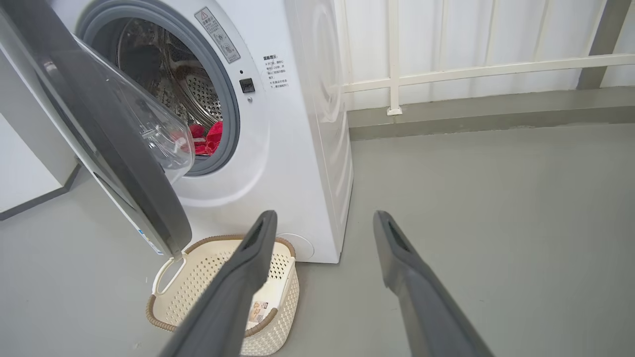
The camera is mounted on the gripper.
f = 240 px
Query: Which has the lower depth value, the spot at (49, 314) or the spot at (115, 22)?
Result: the spot at (115, 22)
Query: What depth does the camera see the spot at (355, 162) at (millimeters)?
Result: approx. 1063 mm
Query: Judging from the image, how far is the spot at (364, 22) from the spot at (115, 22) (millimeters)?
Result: approx. 1030 mm
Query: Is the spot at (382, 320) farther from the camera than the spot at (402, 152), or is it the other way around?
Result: the spot at (402, 152)
